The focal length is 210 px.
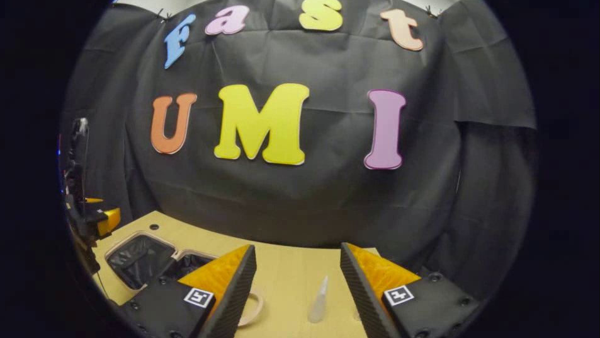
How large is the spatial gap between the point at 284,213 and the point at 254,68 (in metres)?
0.714

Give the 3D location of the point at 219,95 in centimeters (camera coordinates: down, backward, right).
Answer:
(-37.0, -78.0, -36.4)

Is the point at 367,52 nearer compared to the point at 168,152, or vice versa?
the point at 367,52

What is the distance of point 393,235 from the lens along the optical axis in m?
0.798

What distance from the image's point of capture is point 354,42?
0.692 metres

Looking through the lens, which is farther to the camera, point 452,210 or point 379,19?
point 452,210

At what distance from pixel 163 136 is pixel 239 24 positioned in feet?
2.577

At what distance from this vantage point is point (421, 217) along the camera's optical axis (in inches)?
30.74

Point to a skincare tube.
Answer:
(320, 301)

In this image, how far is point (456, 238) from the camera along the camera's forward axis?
0.731 m

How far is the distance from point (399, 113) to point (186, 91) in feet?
3.358

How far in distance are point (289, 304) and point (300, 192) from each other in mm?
469

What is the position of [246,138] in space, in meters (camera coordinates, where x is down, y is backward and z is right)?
(-0.139, -0.772, -0.217)

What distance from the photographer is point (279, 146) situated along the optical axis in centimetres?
75.7

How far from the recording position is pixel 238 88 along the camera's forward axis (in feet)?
2.495

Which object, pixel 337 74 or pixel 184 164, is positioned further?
pixel 184 164

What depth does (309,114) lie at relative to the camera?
73.3cm

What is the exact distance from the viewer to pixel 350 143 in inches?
28.34
